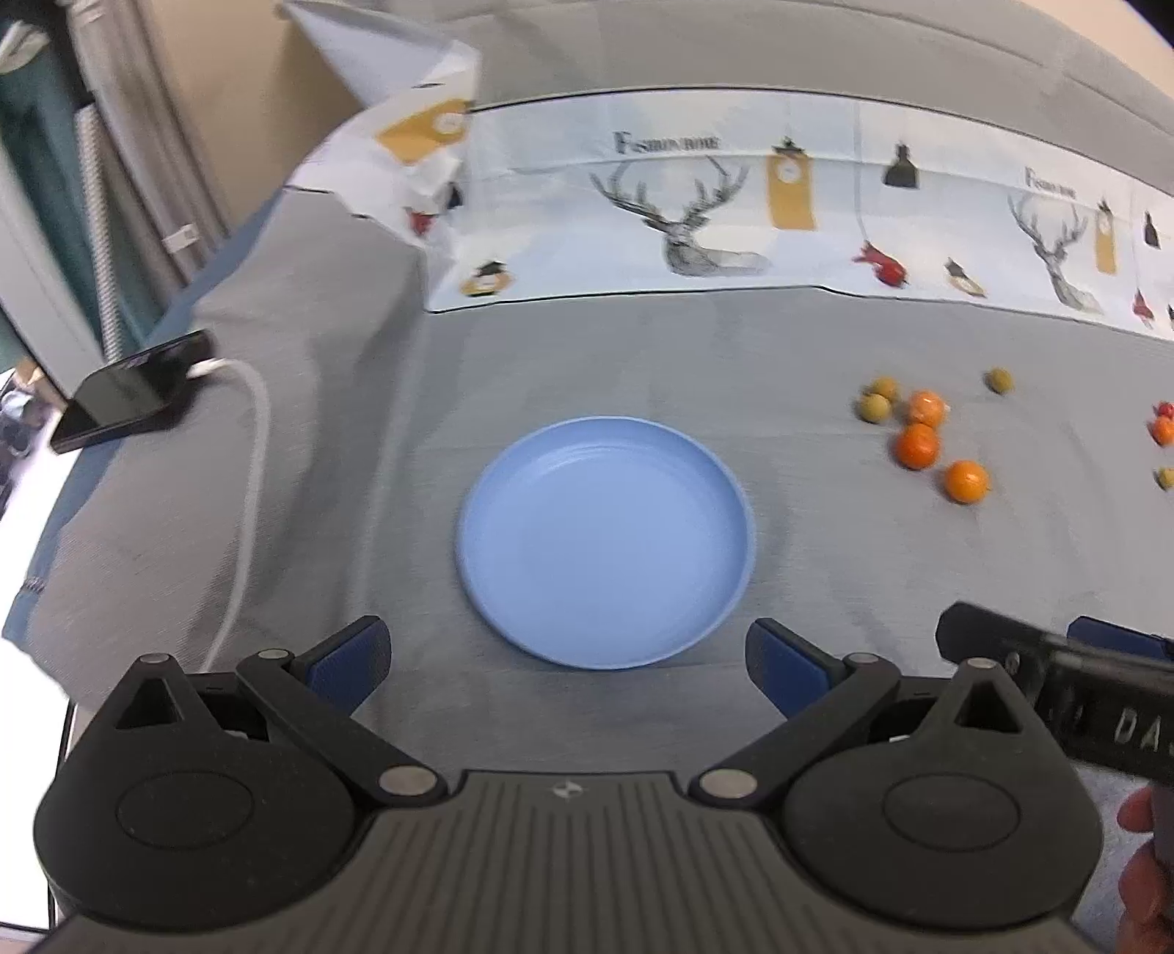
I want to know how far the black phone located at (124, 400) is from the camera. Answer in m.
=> 0.250 metres.
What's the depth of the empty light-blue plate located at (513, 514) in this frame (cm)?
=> 37.6 centimetres.
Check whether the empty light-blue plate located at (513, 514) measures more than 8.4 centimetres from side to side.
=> Yes.
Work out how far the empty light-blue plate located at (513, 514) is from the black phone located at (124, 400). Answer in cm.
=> 27.8 centimetres.
